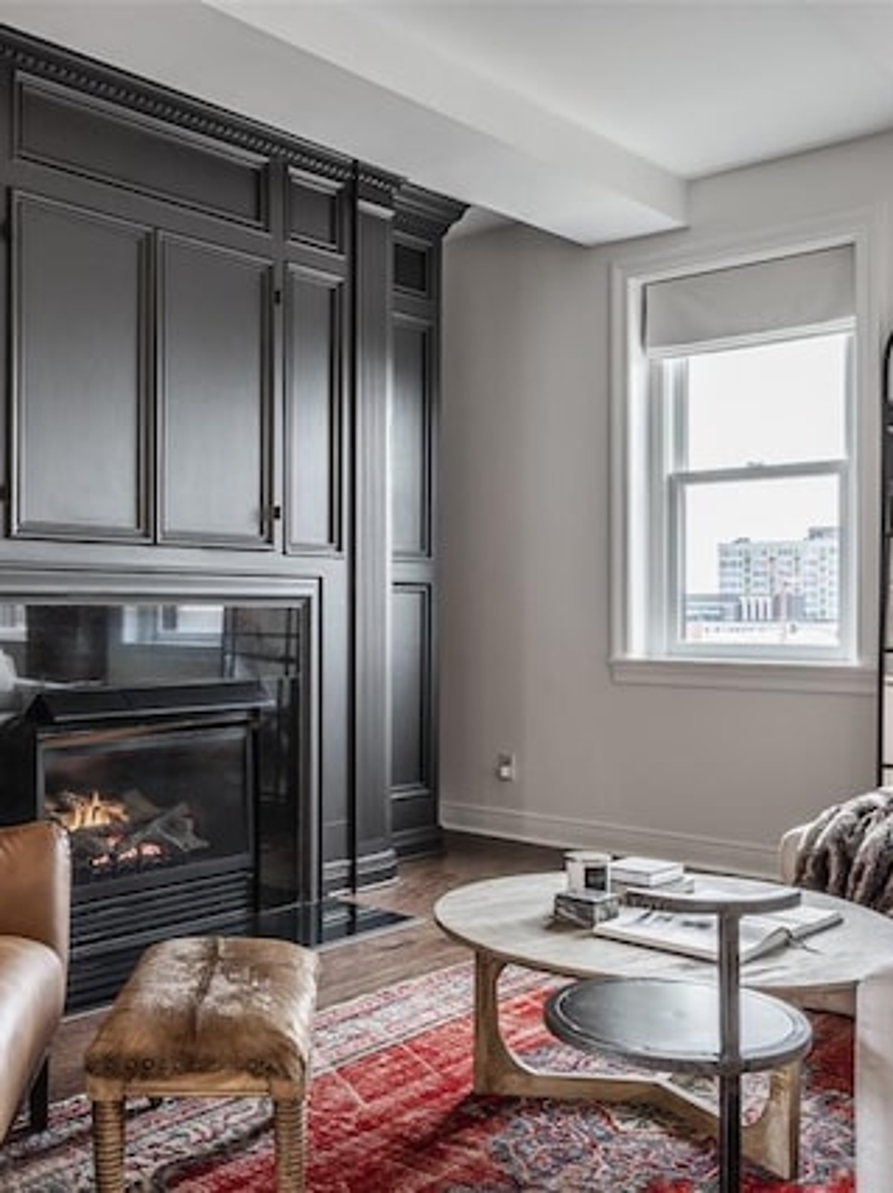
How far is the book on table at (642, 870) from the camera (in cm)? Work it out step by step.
Edges: (608, 874), (685, 870)
Real size ≈ 16.0 cm
Apparent size = sqrt((685 - 608)^2 + (874 - 870)^2) = 77 px
Focal length ≈ 1250 px
Distance = focal length * real size / apparent size = 1250 * 16.0 / 77 = 259.7 cm
